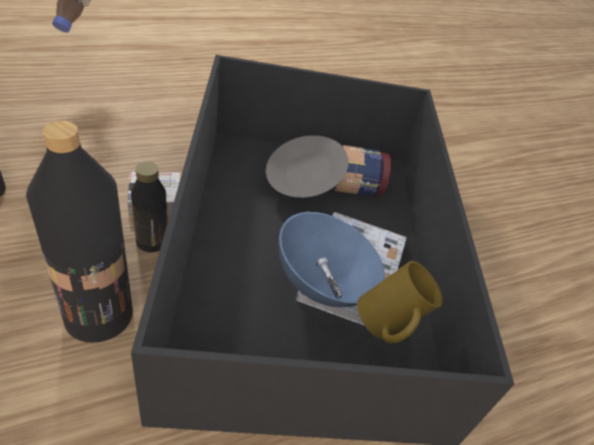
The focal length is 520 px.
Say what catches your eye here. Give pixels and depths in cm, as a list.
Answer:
- bottle (81, 236): 56.3 cm
- jar (365, 171): 92.7 cm
- mug (399, 302): 64.3 cm

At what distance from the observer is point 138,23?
1.321m

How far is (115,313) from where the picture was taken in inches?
26.93

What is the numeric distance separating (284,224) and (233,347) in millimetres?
185

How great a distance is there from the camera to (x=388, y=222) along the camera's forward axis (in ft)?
3.100

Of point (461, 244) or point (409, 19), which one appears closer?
point (461, 244)

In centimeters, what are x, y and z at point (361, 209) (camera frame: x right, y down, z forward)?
(11.9, -2.3, 95.9)

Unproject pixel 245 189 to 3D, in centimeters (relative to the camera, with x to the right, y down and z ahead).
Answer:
(-9.2, -6.0, 95.1)

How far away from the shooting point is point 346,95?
0.980 metres

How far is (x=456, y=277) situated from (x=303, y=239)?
238 mm

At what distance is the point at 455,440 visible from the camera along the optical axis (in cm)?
65.8

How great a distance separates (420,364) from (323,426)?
19.0 cm

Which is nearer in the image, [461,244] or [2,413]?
[2,413]

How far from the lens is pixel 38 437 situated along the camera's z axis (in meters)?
0.615

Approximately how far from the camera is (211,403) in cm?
59.2

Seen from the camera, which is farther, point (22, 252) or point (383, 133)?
point (383, 133)

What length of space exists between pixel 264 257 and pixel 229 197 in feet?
0.480

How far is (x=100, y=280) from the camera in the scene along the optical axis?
0.624m
